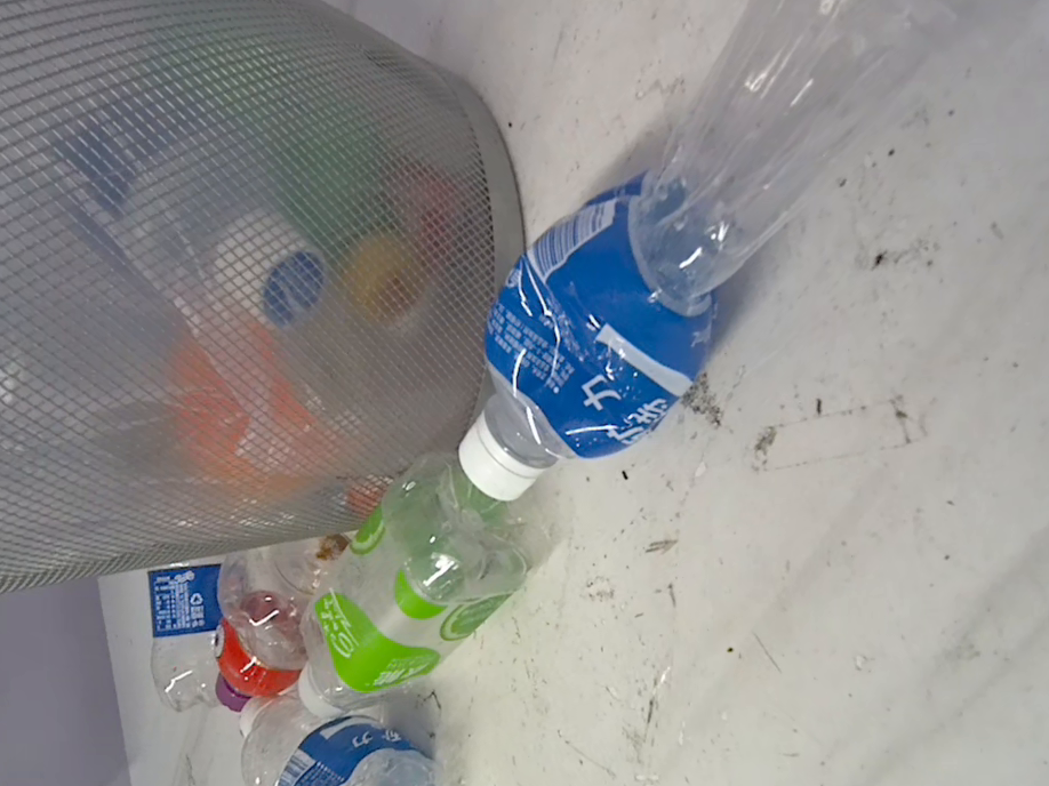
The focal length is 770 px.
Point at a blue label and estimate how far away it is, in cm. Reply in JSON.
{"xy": [590, 346], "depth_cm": 23.0}
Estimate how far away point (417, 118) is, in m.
0.294
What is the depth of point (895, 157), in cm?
21.5
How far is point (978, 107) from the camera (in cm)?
19.9
